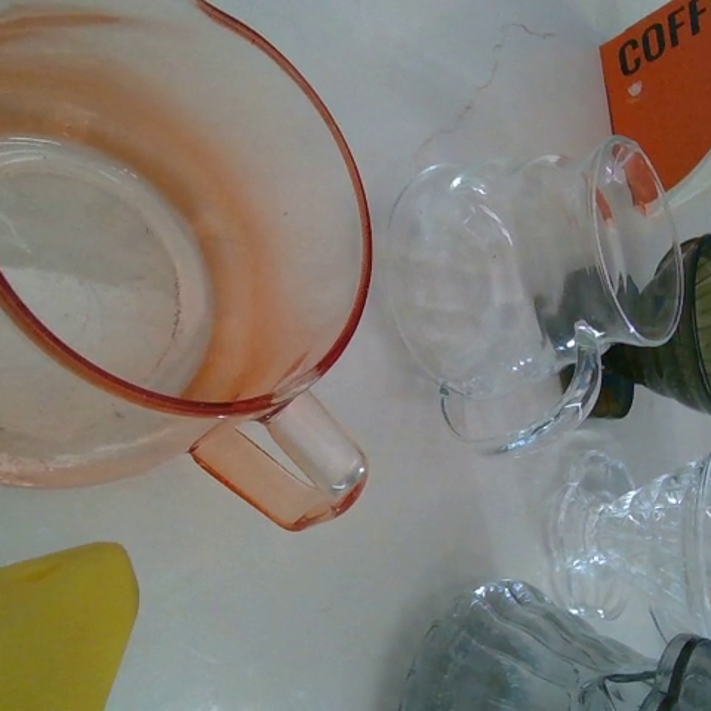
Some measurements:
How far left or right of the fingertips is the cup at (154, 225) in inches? Left: 3.2 in.
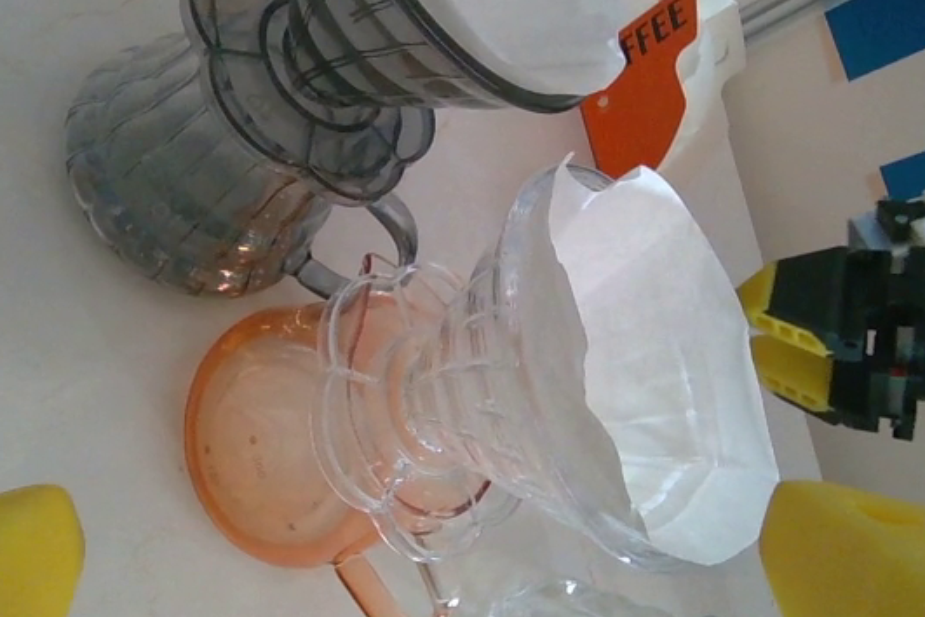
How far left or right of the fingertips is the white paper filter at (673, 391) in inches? Right: 3.0 in.
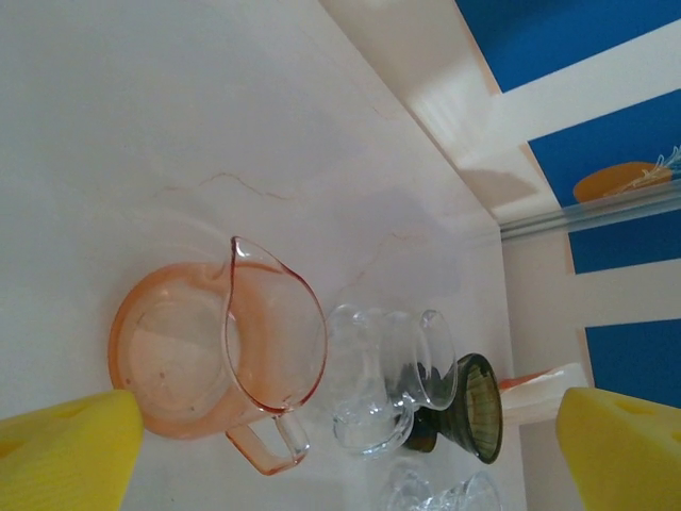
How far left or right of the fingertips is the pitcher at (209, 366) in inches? Left: 3.5 in.
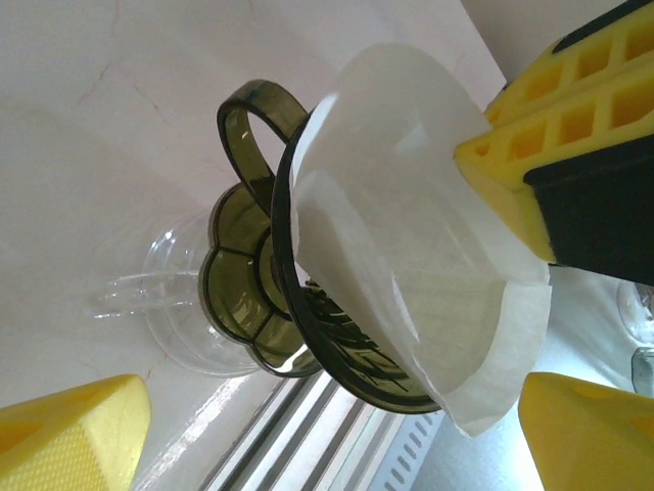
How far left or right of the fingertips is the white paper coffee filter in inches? Right: 0.8 in.
